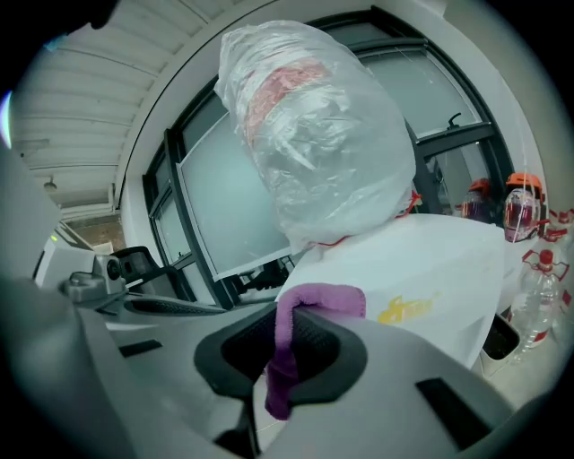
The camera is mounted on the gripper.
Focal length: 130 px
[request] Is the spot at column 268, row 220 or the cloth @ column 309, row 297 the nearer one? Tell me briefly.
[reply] The cloth @ column 309, row 297 is closer to the camera.
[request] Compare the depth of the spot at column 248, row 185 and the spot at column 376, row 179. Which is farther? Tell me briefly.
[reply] I'd go with the spot at column 248, row 185.
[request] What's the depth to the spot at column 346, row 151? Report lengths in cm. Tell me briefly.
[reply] About 11.7 cm from the camera.
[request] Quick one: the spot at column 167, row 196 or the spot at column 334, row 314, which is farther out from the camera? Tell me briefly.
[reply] My answer is the spot at column 167, row 196.
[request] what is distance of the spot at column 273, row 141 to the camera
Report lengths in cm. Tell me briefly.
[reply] 14.8 cm from the camera.
